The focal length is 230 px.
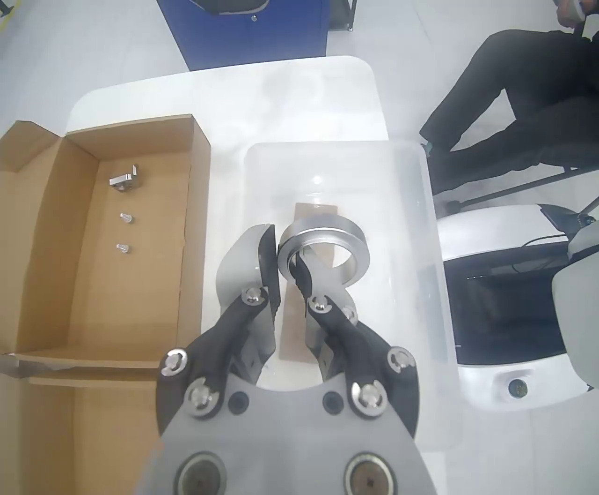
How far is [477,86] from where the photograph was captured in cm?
69.8

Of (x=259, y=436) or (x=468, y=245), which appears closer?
(x=259, y=436)

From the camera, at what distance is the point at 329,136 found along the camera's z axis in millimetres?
359

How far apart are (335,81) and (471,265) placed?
2.088ft

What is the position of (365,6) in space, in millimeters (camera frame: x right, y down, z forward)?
(521, -1679, 1432)

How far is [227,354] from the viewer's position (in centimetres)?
7.2

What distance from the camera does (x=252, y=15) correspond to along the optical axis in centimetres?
79.8

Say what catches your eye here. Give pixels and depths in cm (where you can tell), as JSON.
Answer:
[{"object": "metal bracket", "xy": [125, 178], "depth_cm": 33.2}, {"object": "clear plastic bin", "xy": [337, 154]}, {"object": "silver metal ring", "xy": [323, 249]}]

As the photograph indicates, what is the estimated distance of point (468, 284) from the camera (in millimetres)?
650

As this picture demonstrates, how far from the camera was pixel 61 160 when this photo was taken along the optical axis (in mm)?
311

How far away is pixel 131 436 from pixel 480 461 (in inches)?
44.94

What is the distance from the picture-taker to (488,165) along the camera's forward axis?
0.69 metres

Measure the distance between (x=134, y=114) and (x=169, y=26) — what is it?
756mm

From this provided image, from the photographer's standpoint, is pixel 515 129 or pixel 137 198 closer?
pixel 137 198

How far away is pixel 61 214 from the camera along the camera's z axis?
1.017ft

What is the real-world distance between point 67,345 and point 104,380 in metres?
0.14

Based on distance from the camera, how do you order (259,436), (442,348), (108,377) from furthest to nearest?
(442,348), (108,377), (259,436)

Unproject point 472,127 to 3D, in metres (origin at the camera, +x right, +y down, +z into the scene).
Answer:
(0.958, -0.625, 1.111)
